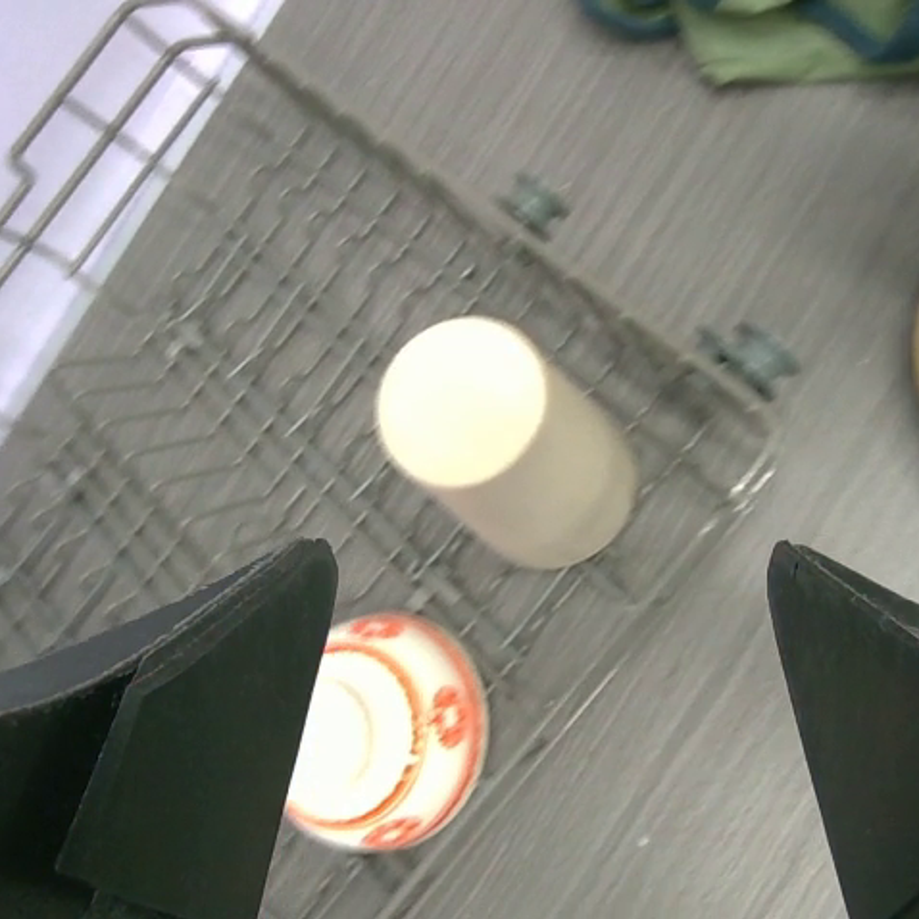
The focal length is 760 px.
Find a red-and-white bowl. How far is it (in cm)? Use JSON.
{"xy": [397, 725], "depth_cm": 32.8}
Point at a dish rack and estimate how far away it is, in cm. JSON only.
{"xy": [191, 431], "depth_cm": 45.5}
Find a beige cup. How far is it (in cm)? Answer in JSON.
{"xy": [481, 422], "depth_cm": 24.7}
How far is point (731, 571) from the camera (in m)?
0.349
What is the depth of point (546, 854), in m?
0.350
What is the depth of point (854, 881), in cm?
10.8
